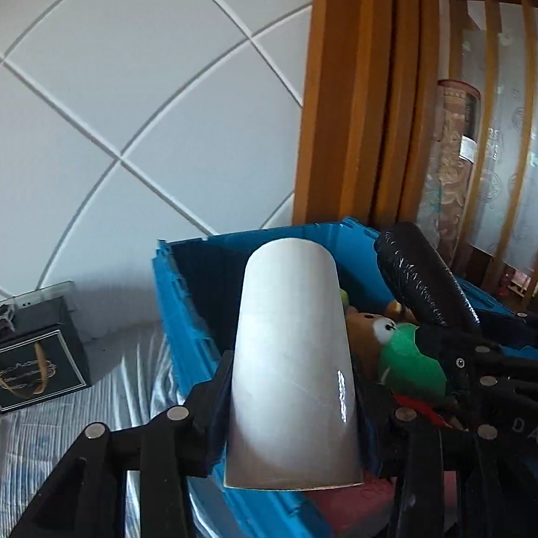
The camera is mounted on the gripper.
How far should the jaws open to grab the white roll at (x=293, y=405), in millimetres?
34 millimetres.

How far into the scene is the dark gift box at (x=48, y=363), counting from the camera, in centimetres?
39.2 centimetres.

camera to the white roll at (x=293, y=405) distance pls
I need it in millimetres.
67 millimetres.

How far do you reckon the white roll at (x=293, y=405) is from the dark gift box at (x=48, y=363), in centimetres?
58.0 centimetres.

